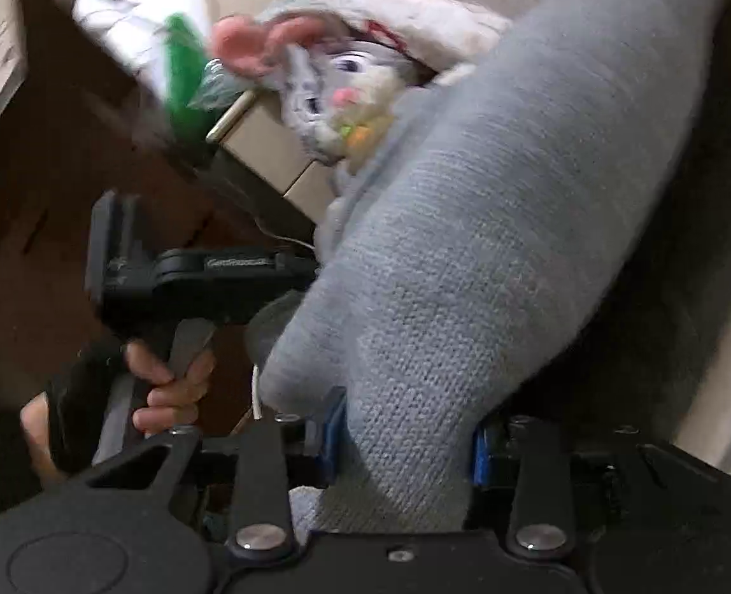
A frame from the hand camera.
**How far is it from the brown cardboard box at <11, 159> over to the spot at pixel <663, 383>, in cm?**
approx. 68.1 cm

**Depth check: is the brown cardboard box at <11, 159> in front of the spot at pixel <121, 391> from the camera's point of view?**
no

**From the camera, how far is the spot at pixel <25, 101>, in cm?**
approx. 43.5 cm

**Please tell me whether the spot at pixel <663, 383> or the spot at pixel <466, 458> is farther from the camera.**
the spot at pixel <663, 383>

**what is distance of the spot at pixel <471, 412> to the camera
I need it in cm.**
approx. 11.3 cm

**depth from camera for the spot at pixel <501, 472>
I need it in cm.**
approx. 8.8 cm

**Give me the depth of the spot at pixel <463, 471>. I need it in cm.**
approx. 10.8 cm

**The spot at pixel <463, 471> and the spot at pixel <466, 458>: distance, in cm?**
approx. 0.3 cm

